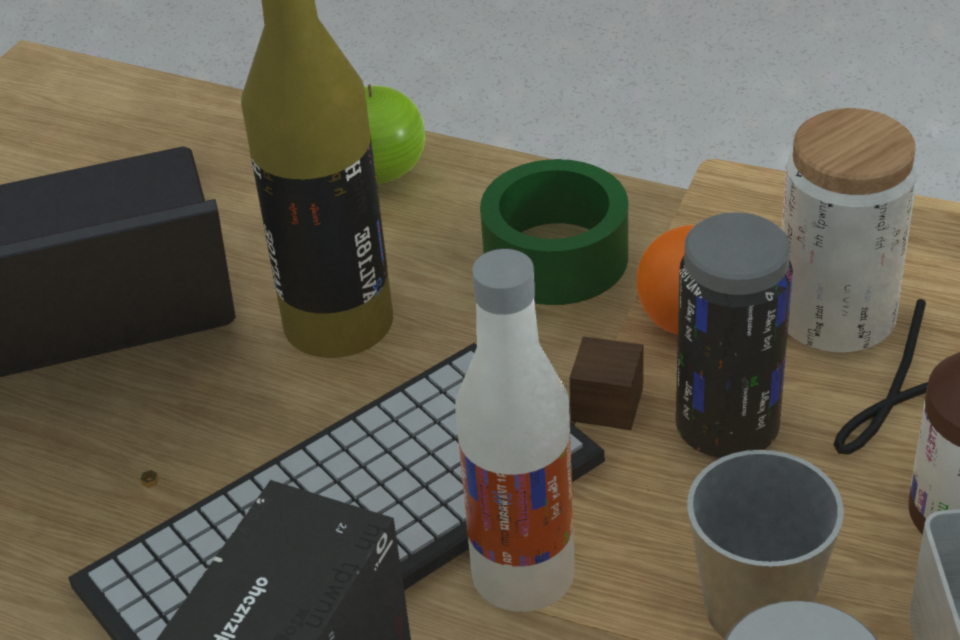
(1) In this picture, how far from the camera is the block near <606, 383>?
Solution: 1.037 m
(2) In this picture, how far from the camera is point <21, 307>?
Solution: 1.032 m
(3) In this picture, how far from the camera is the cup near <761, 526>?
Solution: 0.949 m
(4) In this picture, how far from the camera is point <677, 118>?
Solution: 2.370 m
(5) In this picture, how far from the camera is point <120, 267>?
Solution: 1.016 m
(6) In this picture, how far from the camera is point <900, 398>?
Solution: 1.059 m
